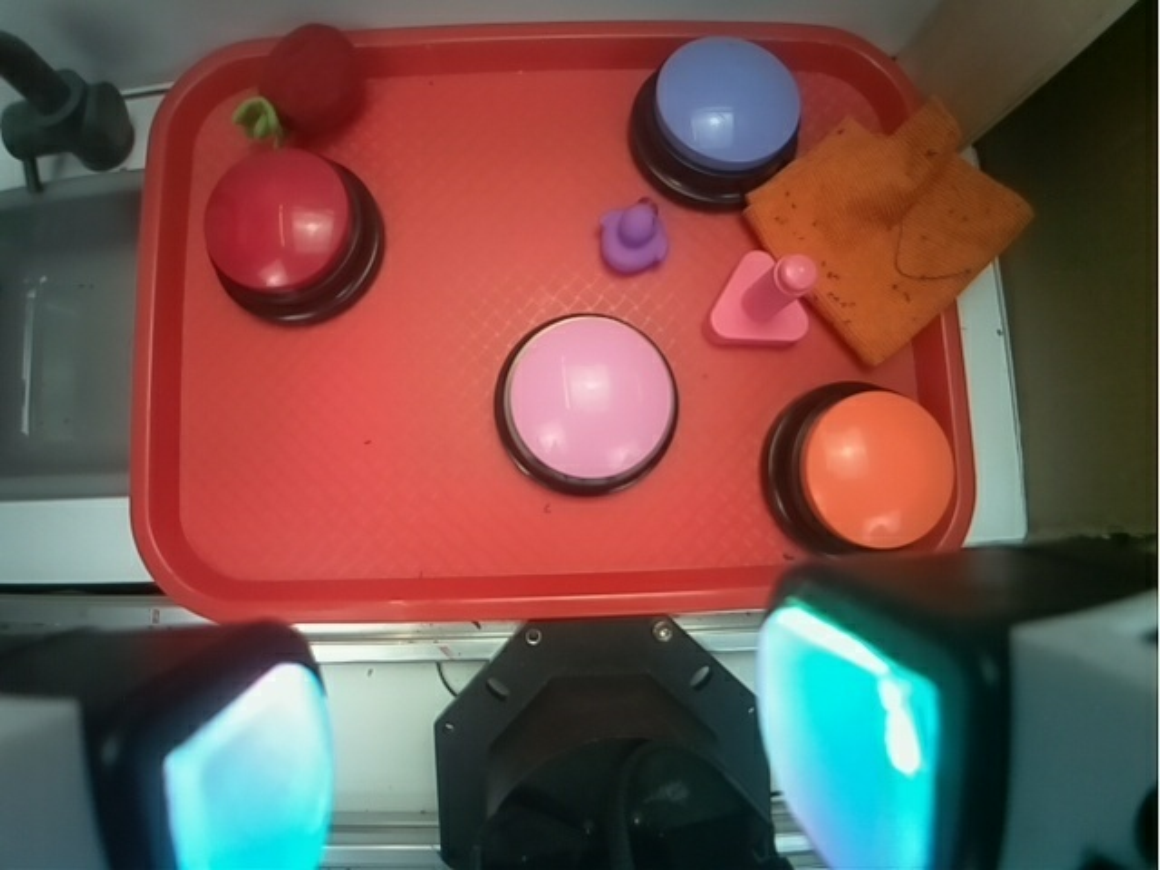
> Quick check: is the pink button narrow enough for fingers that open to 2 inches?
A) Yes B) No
B
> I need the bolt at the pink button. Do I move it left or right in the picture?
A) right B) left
B
